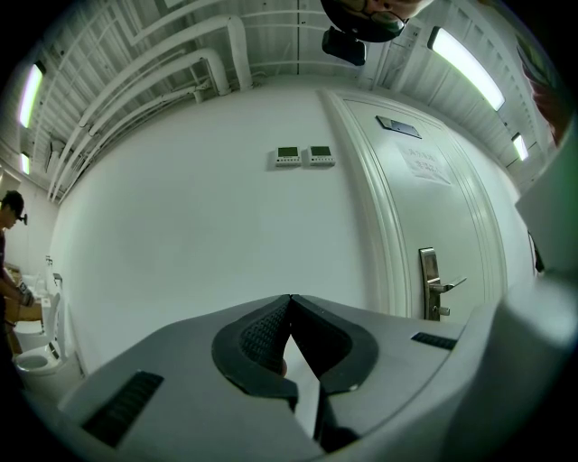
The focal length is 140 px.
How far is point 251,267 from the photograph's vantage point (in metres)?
0.330

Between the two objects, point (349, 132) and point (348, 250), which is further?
point (349, 132)

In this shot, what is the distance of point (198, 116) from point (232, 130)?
39.9 centimetres

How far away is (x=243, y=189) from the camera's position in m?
0.403

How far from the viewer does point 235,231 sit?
1.184 feet

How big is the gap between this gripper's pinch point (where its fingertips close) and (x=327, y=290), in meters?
0.236

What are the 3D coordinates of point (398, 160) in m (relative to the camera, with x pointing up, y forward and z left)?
(0.297, 0.447, -0.467)

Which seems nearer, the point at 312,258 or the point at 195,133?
the point at 312,258

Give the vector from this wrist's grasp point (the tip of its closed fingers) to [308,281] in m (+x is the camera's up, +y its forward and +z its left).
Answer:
(-0.073, 0.206, -0.040)

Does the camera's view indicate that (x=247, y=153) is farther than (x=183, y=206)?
Yes

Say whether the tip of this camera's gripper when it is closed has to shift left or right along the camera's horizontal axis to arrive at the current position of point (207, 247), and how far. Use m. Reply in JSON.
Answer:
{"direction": "left", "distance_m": 0.236}

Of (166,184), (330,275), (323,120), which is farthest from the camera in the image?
(323,120)

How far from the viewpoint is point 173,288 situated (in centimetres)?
31.3

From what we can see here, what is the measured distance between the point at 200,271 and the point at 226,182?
0.939ft

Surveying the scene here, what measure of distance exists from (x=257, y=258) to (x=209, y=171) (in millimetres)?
366

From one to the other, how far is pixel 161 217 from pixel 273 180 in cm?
42.8

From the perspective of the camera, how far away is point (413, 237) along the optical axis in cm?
34.5

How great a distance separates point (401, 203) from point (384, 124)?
0.517 metres

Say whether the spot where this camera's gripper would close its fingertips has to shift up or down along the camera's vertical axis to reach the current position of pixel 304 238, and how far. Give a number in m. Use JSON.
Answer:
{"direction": "up", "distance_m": 0.031}

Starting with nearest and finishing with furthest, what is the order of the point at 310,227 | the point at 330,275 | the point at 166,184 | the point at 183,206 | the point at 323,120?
the point at 330,275, the point at 310,227, the point at 183,206, the point at 166,184, the point at 323,120

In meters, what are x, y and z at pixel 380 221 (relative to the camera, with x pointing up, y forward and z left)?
(0.023, 0.331, -0.252)

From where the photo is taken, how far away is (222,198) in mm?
396

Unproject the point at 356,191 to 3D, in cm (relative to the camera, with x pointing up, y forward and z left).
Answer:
(12.0, 39.3, -21.2)

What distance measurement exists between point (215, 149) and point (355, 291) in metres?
0.698

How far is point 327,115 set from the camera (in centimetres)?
53.3

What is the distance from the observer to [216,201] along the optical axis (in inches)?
15.49

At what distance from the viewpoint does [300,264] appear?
33.0 cm
